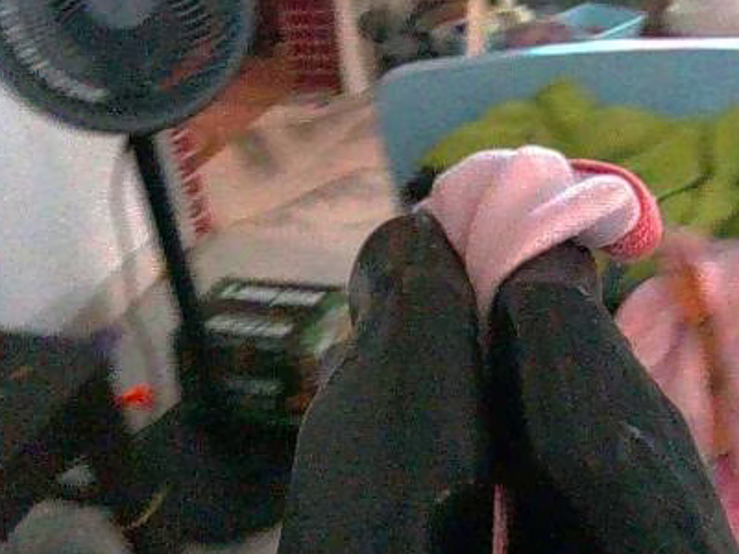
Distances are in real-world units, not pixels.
The segment joining the spot at pixel (x=453, y=139) and the spot at pixel (x=483, y=120) has a length of 4.3 cm.
The segment joining the spot at pixel (x=303, y=349) and the spot at pixel (x=63, y=87) has a length of 46.9 cm.
The segment joining the spot at pixel (x=623, y=397) and the spot at pixel (x=444, y=346) has a length of 1.6 cm.
In camera coordinates, the spot at pixel (x=303, y=349) has a depth of 103.8 cm.
Between the spot at pixel (x=483, y=120) and the spot at pixel (x=623, y=397), the nearer to the camera turns out to be the spot at pixel (x=623, y=397).
